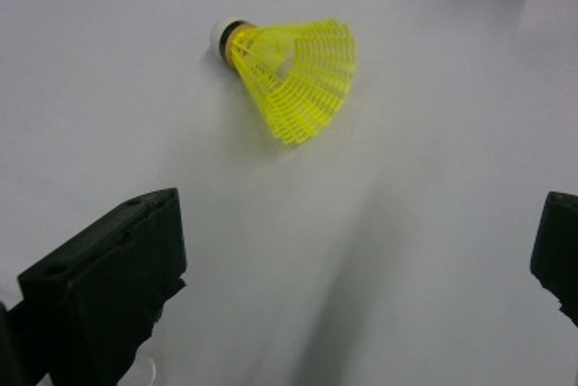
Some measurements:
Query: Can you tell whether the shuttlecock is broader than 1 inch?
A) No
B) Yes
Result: B) Yes
